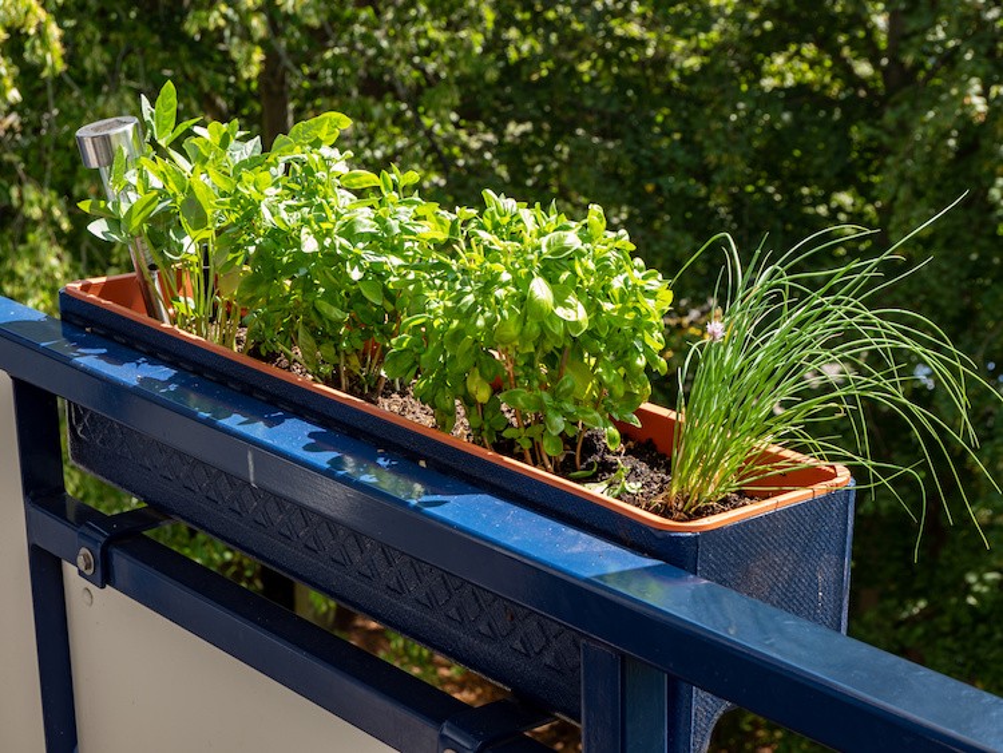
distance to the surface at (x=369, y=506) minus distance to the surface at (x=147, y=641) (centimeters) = -33
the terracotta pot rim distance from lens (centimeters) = 153
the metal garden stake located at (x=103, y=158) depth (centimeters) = 182
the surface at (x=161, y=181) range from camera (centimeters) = 180
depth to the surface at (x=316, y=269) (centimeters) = 167
